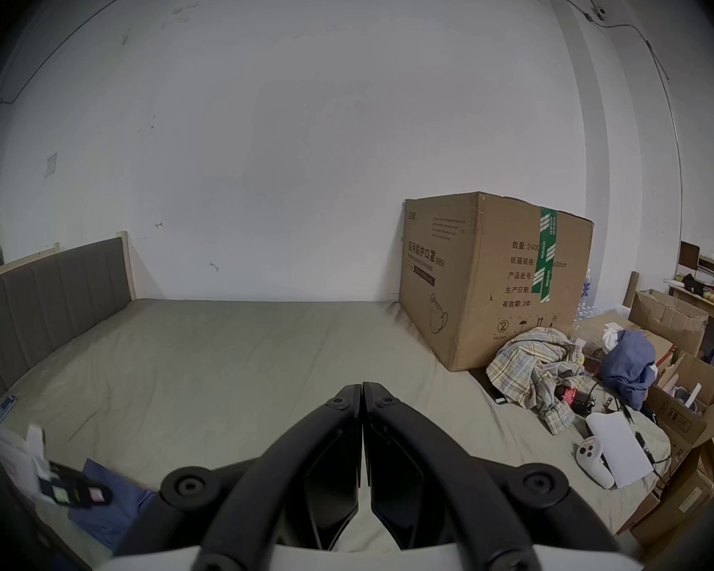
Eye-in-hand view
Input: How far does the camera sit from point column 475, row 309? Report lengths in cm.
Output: Roughly 59.3 cm.
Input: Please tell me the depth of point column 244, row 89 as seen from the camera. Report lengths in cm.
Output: Roughly 84.2 cm.
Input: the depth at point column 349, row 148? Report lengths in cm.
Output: Roughly 99.6 cm.
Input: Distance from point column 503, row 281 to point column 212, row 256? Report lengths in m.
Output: Roughly 1.211 m.
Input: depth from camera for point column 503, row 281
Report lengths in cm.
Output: Roughly 57.7 cm.
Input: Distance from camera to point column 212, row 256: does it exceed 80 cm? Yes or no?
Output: Yes.
